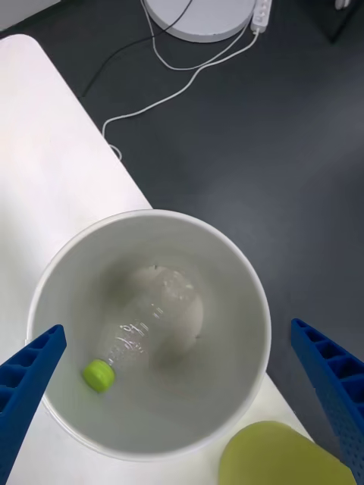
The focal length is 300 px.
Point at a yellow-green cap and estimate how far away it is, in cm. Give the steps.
Pixel: (98, 376)
Endpoints: (88, 365), (110, 386)
Size in pixels = sqrt((110 - 88)^2 + (386 - 365)^2) = 30 px
Physical size ≈ 3.1 cm
Depth = focal length * physical size / size in pixels = 300 * 3.1 / 30 = 31.0 cm
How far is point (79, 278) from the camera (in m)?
0.32
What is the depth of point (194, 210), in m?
1.30
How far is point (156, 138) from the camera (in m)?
1.36
